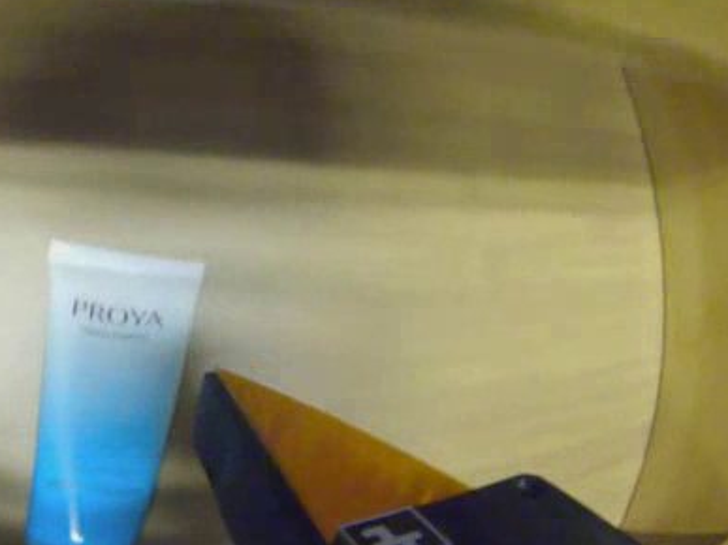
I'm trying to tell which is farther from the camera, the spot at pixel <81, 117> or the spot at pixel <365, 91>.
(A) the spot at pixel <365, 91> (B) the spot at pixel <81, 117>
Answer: (A)
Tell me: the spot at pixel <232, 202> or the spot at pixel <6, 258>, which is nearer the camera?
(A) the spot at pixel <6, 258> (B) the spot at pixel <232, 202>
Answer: (A)
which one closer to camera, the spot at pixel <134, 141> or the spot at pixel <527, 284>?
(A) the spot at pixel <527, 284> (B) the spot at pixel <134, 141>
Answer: (B)
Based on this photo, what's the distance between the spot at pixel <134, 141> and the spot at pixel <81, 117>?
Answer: 21 mm
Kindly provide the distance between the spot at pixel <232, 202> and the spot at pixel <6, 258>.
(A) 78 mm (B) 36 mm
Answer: (A)
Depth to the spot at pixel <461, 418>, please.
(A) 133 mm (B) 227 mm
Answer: (B)
